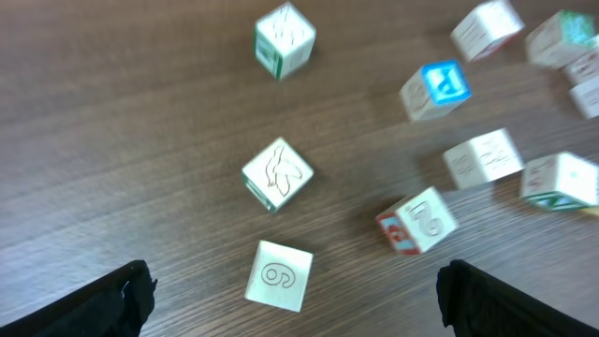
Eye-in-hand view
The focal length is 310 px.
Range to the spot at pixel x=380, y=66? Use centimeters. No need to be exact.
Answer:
It's 24 centimeters away.
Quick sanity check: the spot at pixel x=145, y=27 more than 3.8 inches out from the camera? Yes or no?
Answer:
Yes.
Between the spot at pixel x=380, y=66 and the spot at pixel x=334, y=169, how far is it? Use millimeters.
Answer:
Approximately 95 millimeters.
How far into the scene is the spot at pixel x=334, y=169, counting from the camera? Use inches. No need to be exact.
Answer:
The depth is 8 inches.
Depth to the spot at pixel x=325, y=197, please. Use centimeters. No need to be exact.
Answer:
Around 20 centimeters.
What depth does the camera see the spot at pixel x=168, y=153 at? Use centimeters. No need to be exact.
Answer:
It's about 20 centimeters away.
